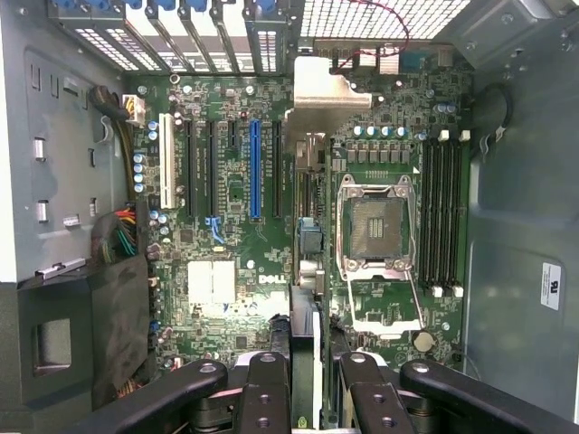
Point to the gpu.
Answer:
(308, 307)

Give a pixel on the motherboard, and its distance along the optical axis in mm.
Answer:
(226,271), 341 mm

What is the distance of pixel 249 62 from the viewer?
0.301m

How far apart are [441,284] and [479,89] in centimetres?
18.4

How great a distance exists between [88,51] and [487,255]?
37.0cm

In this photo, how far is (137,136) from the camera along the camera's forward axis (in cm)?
33.2

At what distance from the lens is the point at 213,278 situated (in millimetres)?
341

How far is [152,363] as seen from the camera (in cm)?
34.2

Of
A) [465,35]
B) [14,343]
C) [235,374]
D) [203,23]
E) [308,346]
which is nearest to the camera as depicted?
[235,374]

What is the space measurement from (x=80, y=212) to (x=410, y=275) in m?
0.286

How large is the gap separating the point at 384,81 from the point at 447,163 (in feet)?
0.321

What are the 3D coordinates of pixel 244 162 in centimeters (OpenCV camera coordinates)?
(-4.2, -5.6, 33.7)

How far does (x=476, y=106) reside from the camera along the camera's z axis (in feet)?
1.079

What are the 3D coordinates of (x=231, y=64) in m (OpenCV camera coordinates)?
(-0.050, -0.135, 0.305)

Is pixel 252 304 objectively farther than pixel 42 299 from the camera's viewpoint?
Yes

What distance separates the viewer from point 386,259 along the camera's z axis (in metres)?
0.346

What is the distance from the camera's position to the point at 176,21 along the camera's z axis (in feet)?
0.752

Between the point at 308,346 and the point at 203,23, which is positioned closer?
the point at 308,346

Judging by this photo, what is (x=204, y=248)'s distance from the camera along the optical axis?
34.2 cm
